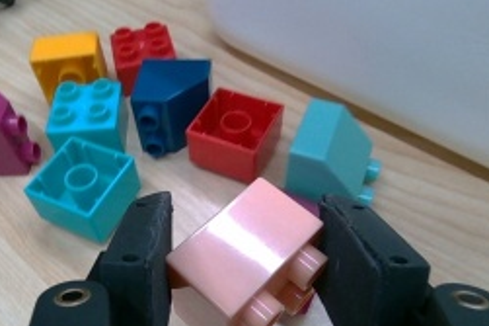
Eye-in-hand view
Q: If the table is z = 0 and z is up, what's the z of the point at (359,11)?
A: 5.3 cm
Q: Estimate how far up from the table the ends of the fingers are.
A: 4.9 cm
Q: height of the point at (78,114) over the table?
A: 1.9 cm
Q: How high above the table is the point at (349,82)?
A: 2.1 cm
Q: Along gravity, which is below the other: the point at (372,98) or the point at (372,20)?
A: the point at (372,98)
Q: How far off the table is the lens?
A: 14.4 cm
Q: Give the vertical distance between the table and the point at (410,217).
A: 0.0 cm
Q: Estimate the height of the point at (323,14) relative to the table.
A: 4.7 cm
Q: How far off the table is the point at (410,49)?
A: 4.6 cm
